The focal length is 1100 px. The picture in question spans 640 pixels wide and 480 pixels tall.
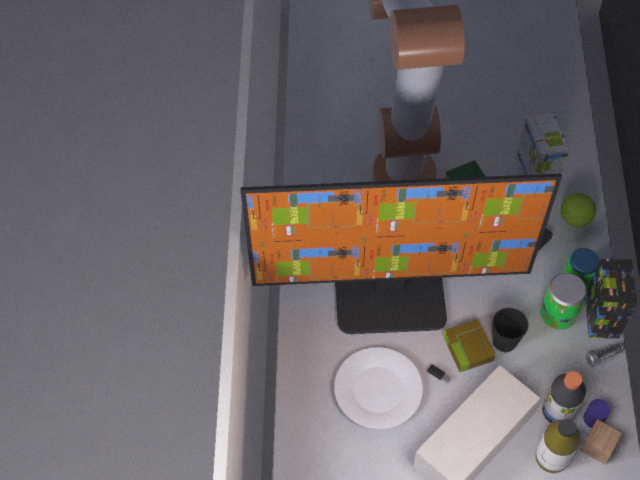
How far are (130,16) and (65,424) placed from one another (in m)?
1.388

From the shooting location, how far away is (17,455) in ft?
9.131

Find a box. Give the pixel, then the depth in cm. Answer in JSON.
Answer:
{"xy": [469, 345], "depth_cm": 215.6}

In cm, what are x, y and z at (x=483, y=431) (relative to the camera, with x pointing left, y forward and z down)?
(-29.8, 200.5, 34.9)

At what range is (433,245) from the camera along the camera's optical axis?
6.799ft

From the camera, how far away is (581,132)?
2.454 m

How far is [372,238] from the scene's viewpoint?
2039 millimetres

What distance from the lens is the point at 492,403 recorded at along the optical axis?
203.2 cm

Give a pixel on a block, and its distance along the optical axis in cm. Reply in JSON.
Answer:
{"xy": [601, 442], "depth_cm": 202.8}

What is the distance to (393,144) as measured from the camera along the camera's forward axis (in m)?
2.201

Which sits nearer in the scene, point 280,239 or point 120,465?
point 280,239

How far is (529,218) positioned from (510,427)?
383mm

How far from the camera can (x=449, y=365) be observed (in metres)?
2.165

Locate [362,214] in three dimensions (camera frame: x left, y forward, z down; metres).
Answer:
(-0.076, 1.966, -0.046)

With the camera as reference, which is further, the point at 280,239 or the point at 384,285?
the point at 384,285

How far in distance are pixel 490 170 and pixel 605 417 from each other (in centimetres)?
61.6

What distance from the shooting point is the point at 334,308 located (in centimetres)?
223.1

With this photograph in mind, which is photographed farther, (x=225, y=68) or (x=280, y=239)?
(x=225, y=68)

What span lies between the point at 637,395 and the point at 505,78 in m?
0.929
